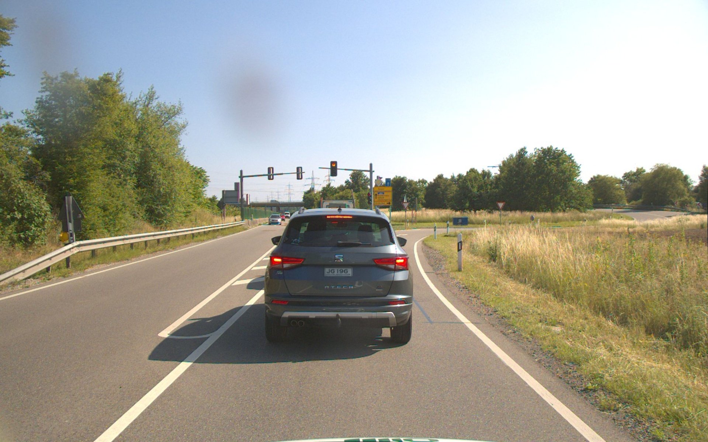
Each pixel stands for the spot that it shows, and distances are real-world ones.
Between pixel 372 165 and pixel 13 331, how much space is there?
50850 mm

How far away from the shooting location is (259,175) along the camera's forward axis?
67633 millimetres

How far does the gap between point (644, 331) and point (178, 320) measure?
21.7 ft

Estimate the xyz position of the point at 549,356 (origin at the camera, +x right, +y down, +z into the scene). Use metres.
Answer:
(2.14, 1.50, 6.74)

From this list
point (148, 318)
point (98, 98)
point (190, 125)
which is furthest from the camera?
point (190, 125)

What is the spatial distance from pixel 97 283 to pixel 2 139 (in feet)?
26.7

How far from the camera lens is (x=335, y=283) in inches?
260

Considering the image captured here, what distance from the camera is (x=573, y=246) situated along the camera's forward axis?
16.4 m

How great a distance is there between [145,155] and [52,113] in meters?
12.4

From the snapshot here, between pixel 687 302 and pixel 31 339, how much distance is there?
896cm

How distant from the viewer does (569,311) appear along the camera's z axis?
1006 centimetres

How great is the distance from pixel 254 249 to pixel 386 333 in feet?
67.9

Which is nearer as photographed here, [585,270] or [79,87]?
[585,270]

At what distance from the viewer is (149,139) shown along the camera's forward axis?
114 feet

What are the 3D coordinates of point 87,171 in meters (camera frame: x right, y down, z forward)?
(-10.99, -1.79, 24.07)

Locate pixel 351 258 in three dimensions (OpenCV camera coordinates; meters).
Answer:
(-0.09, 0.44, 6.65)

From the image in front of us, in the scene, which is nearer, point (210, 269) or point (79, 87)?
point (210, 269)

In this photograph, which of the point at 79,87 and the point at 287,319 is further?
the point at 79,87

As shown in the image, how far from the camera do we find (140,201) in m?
35.1

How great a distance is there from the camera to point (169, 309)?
9727 mm

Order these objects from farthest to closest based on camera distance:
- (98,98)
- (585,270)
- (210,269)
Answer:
(98,98) > (210,269) > (585,270)

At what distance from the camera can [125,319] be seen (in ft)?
28.8

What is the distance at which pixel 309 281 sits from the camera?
6.62 metres
